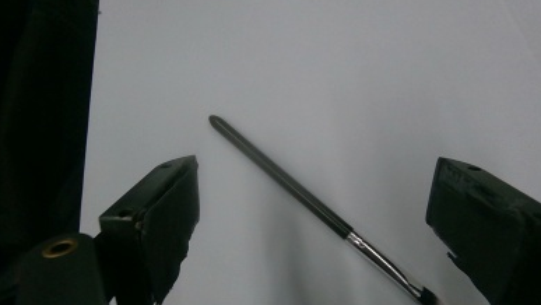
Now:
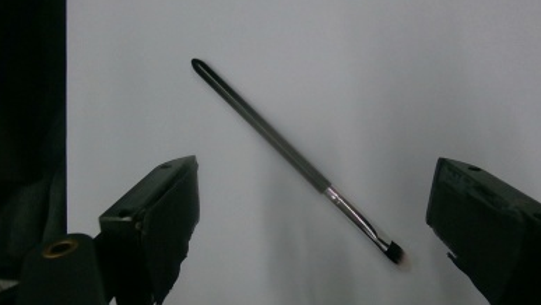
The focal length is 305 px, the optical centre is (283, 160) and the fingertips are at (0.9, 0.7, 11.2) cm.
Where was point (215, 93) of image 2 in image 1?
[230, 143]
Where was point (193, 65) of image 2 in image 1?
[210, 120]
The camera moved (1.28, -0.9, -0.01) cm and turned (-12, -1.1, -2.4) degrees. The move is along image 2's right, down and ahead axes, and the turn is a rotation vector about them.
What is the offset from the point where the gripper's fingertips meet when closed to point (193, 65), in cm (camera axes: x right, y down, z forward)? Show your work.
Same point in image 1: (210, 120)
Lens distortion: small
With the camera's turn undone = (210, 120) rotated by (12, 1.1, 2.4) degrees = (216, 49)
Shift in x = 216 - 193 = 23 px
Pixels from centre = 216 - 283 = -67 px
Depth = (focal length * move right - pixels from centre * move ahead) / shift = (305 * 1.28 - (-67) * (-0.01)) / 23 = (390.4 - 0.67) / 23 = 389.73 / 23 = 16.9 cm
Right of the camera = (x - centre x) * depth / focal length = (193 - 283) * 16.9 / 305 = -5.0 cm
Down from the camera = (y - centre y) * depth / focal length = (65 - 160) * 16.9 / 305 = -5.3 cm
From the fingertips = (right, down, depth) - fingertips = (-5.0, -5.3, 16.9) - (0.9, 0.7, 11.2) = (-5.9, -6.0, 5.7) cm
Between the fingers? no
